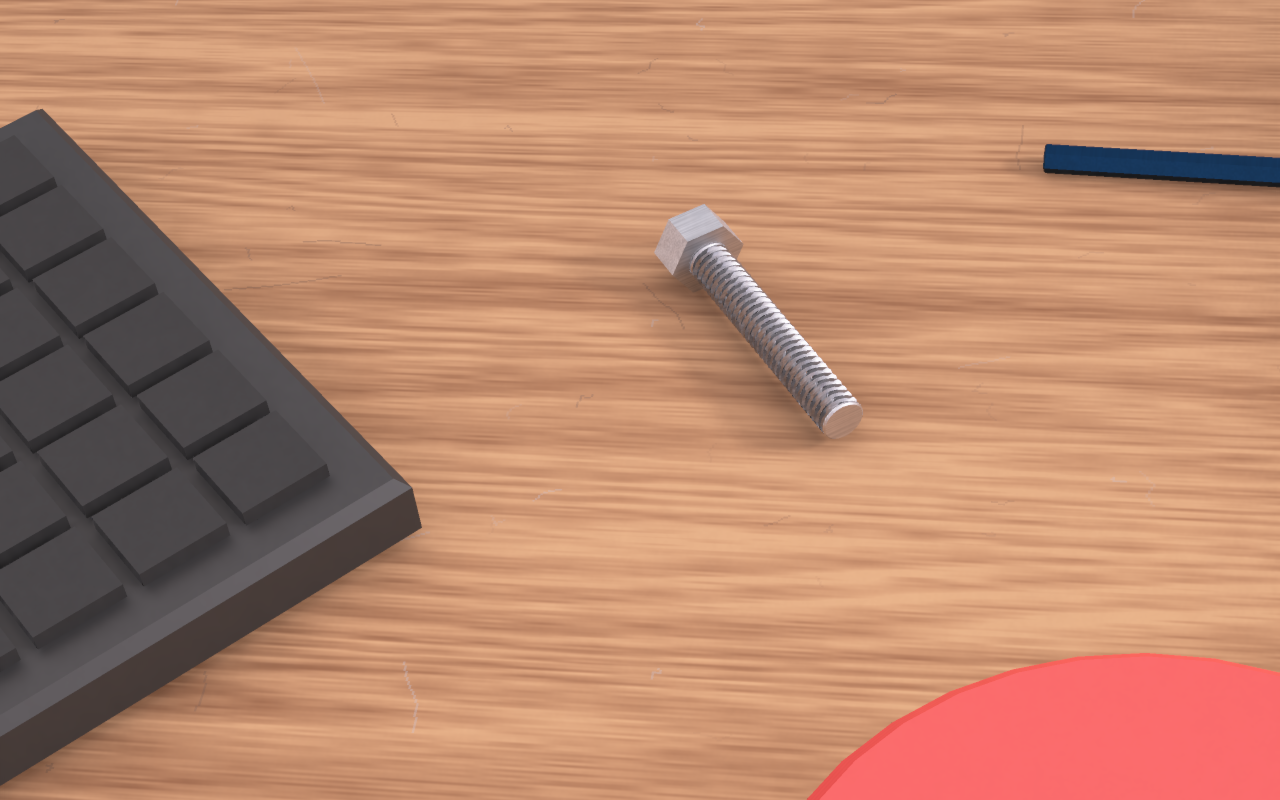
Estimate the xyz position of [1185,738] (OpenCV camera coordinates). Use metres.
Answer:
(0.056, 0.035, 0.266)

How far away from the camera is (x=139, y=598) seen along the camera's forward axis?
410mm

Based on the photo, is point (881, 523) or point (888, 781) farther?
point (881, 523)

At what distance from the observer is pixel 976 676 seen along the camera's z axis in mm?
401

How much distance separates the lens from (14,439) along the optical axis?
437 mm

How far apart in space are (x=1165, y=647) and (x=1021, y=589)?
0.080ft

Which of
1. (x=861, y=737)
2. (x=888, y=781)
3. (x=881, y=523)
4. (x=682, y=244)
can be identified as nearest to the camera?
(x=888, y=781)

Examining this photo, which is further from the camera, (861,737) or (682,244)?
(682,244)

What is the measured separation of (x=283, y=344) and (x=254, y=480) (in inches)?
2.01

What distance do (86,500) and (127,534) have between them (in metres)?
0.011

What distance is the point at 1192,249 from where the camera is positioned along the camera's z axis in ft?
1.511

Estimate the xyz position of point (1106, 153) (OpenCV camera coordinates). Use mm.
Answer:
(84, -45, 473)

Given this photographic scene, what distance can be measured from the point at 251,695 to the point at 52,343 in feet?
0.256

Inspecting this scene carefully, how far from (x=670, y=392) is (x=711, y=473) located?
0.81 inches

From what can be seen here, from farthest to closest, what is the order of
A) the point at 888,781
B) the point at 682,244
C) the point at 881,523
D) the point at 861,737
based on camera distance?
1. the point at 682,244
2. the point at 881,523
3. the point at 861,737
4. the point at 888,781

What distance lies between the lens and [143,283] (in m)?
0.456

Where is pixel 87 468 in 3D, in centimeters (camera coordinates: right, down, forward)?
(-9.0, 1.1, 42.6)

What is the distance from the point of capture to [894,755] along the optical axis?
268mm

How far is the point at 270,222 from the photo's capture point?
490 mm

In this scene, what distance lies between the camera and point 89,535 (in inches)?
16.55

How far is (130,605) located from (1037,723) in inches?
7.28

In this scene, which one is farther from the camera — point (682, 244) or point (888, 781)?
point (682, 244)

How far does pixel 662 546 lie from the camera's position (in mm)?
425
